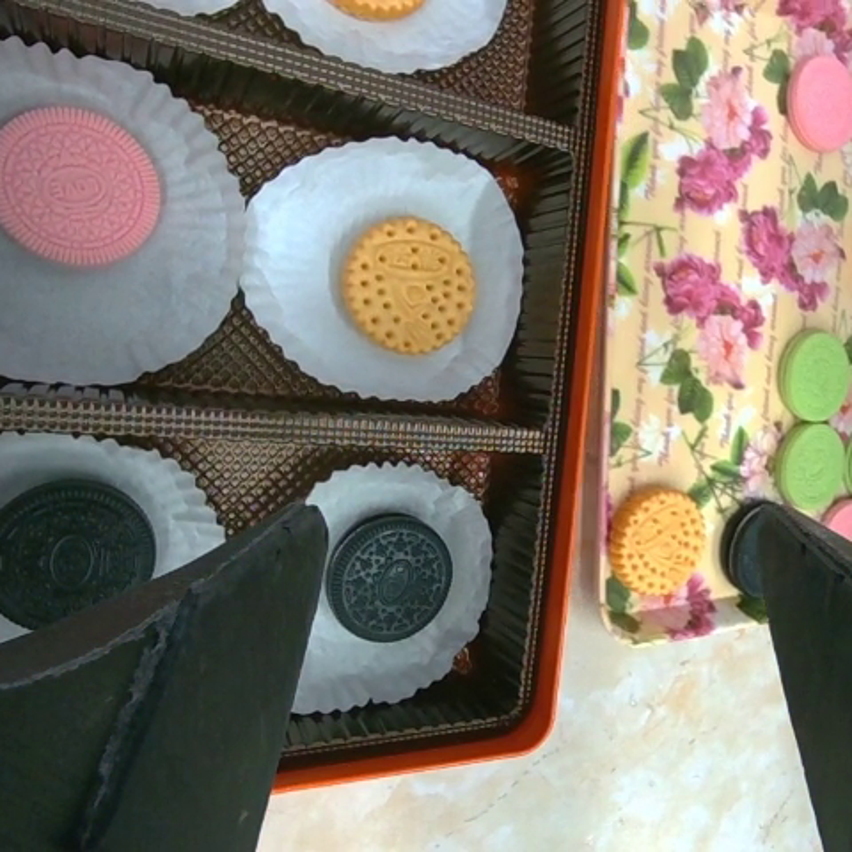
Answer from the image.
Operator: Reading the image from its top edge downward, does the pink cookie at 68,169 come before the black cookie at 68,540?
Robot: Yes
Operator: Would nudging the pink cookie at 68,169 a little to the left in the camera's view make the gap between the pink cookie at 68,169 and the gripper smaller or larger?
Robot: Larger
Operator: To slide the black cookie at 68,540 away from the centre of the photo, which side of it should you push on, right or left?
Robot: Right
